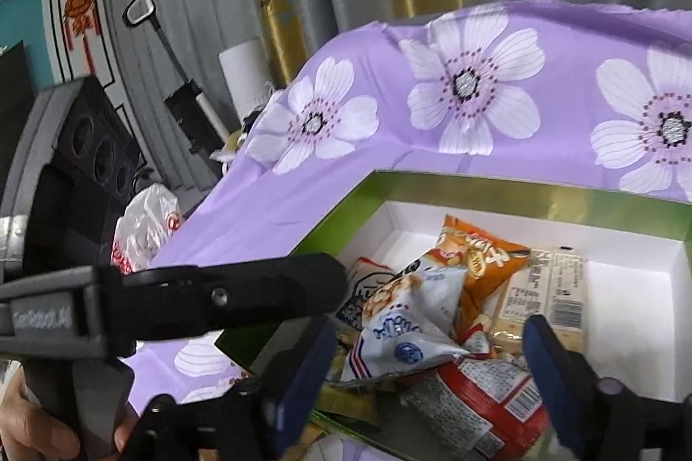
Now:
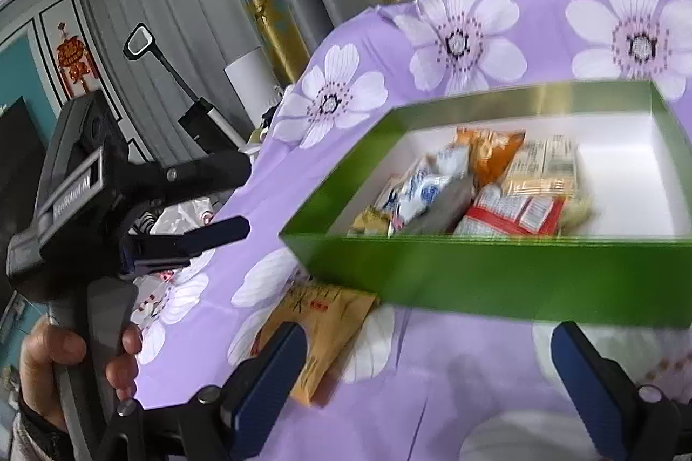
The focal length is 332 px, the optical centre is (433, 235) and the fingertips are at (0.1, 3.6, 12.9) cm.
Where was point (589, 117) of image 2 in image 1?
[609, 231]
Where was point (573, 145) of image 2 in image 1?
[584, 267]
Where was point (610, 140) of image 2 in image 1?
[626, 259]
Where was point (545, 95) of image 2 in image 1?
[561, 199]
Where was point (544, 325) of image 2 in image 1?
out of view
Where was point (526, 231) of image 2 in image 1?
[510, 420]
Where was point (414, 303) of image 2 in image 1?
[367, 442]
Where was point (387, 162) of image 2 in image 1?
[362, 233]
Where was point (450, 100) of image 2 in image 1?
[444, 174]
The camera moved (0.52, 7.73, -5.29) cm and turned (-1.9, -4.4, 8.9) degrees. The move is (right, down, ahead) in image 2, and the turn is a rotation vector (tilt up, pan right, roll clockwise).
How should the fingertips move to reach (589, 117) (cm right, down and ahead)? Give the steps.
Same point in image 1: (609, 231)
Lens distortion: too large to triangulate
Depth by eye ~ 26.8 cm
Right of the camera ~ 14.4 cm
Down from the camera ~ -10.8 cm
Offset = (right, down, depth) - fingertips = (14.4, -10.8, 26.8) - (0.1, 3.6, 12.9) = (14.3, -14.4, 13.9) cm
Between the fingers? no
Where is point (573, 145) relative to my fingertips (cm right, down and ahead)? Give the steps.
Same point in image 1: (584, 267)
Lens distortion: too large to triangulate
Depth by eye ~ 28.3 cm
Right of the camera ~ 13.1 cm
Down from the camera ~ -8.4 cm
Offset = (right, down, depth) - fingertips = (13.1, -8.4, 28.3) - (0.1, 3.6, 12.9) = (13.0, -12.0, 15.4) cm
Between the fingers? no
